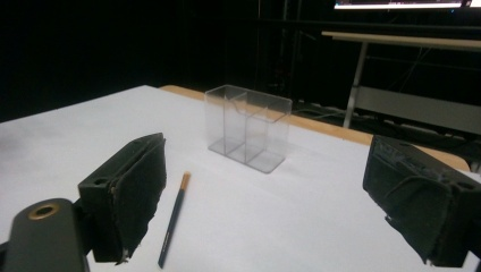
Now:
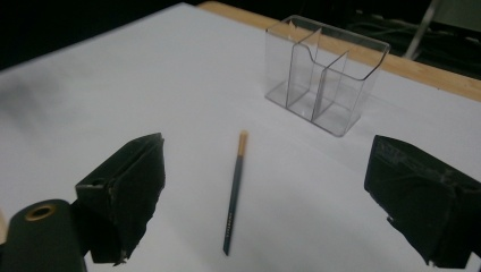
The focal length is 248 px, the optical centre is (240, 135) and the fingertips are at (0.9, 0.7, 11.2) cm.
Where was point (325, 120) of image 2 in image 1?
[256, 162]
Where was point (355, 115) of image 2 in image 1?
[280, 157]
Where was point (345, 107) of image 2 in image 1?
[273, 153]
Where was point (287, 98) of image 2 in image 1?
[225, 147]
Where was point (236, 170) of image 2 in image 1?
[176, 201]
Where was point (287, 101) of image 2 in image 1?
[225, 150]
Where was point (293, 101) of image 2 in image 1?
[230, 150]
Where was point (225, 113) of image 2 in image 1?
[172, 161]
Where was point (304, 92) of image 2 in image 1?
[240, 144]
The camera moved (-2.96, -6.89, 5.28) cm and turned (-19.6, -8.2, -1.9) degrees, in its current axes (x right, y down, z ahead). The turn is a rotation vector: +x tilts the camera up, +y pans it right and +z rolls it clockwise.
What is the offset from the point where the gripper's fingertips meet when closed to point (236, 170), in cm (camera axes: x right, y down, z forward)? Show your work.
In image 1: (176, 201)
Lens distortion: small
With the camera's turn undone = (176, 201) rotated by (19.6, 8.2, 1.9) degrees = (214, 112)
Shift in y = 112 - 170 = -58 px
Pixels from centre = 112 - 135 = -23 px
Depth = (focal length * move down - pixels from centre * move ahead) / shift = (248 * (-6.89) - (-23) * 5.28) / (-58) = (-1708.72 - (-121.44)) / (-58) = -1587.28 / (-58) = 27.4 cm
Right of the camera = (x - centre x) * depth / focal length = (236 - 240) * 27.4 / 248 = -0.4 cm
Down from the camera = (y - centre y) * depth / focal length = (170 - 135) * 27.4 / 248 = 3.9 cm
From the fingertips = (right, down, depth) - fingertips = (-0.4, 3.9, 27.4) - (0.9, 0.7, 11.2) = (-1.3, 3.2, 16.2) cm
Between the fingers? no
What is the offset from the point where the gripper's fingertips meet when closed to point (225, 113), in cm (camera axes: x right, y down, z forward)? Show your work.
In image 1: (172, 161)
Lens distortion: small
With the camera's turn undone = (172, 161) rotated by (19.6, 8.2, 1.9) degrees = (209, 74)
Shift in y = 74 - 113 = -39 px
Pixels from centre = 74 - 135 = -61 px
Depth = (focal length * move down - pixels from centre * move ahead) / shift = (248 * (-6.89) - (-61) * 5.28) / (-39) = (-1708.72 - (-322.08)) / (-39) = -1386.64 / (-39) = 35.6 cm
Right of the camera = (x - centre x) * depth / focal length = (225 - 240) * 35.6 / 248 = -2.2 cm
Down from the camera = (y - centre y) * depth / focal length = (113 - 135) * 35.6 / 248 = -3.2 cm
From the fingertips = (right, down, depth) - fingertips = (-2.2, -3.2, 35.6) - (0.9, 0.7, 11.2) = (-3.1, -3.9, 24.4) cm
Between the fingers? no
